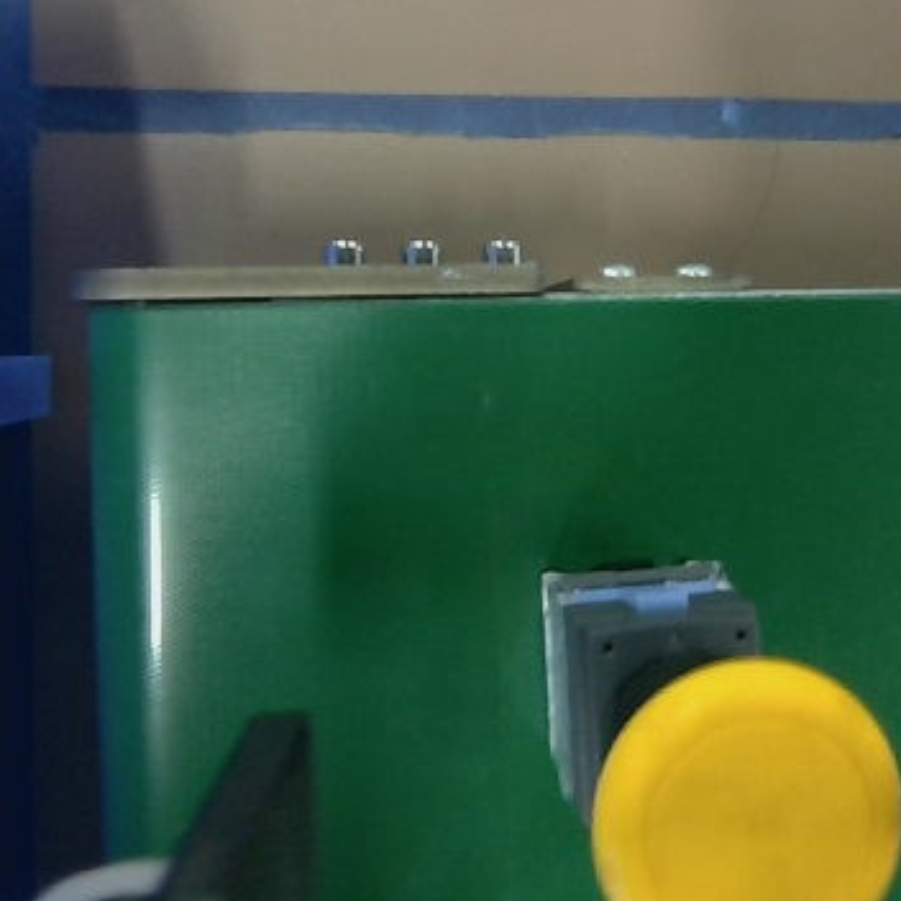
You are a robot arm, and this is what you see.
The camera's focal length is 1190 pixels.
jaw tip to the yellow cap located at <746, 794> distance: 17 millimetres
